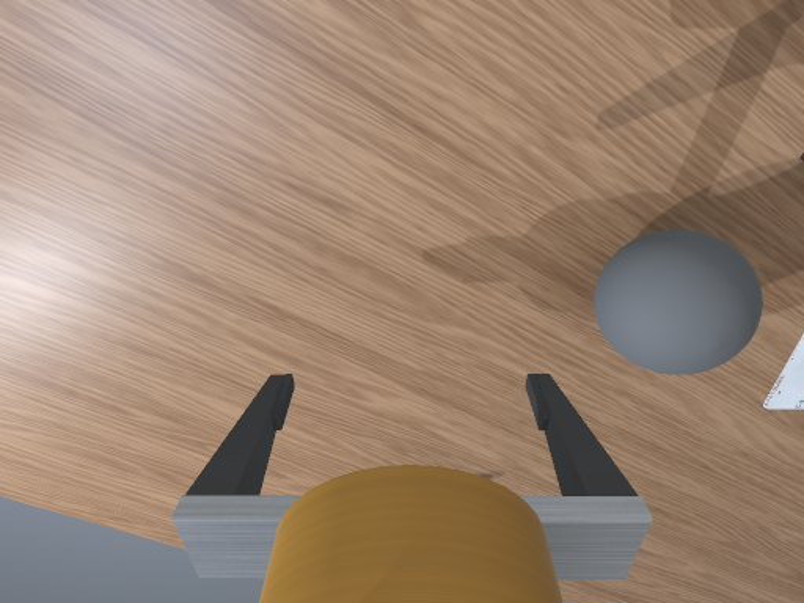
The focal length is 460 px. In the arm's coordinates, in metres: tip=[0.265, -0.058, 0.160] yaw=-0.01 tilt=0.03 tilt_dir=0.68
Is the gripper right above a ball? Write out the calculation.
Ball: at (677, 302)
Spot straight below the gripper: (404, 248)
Error right in the picture ≈ 0.109 m
Error up in the picture ≈ 0.002 m
Picture right, in the arm's axes = (cos(yaw), sin(yaw)) = (cos(-0.01), sin(-0.01)) = (1.000, -0.010)
Picture up, in the arm's axes = (-sin(yaw), cos(yaw)) = (0.010, 1.000)
Move = error right · picture right + error up · picture up = 0.109 · (1.000, -0.010) + 0.002 · (0.010, 1.000) = (0.109, 0.001) m
Goal = tip + move = (0.265, -0.058) + (0.109, 0.001) = (0.374, -0.057) m
Distance to move = √(0.109² + 0.001²) = 0.109 m
Lined up (within 0.02 m)? 0.109 ≥ 0.02, so no
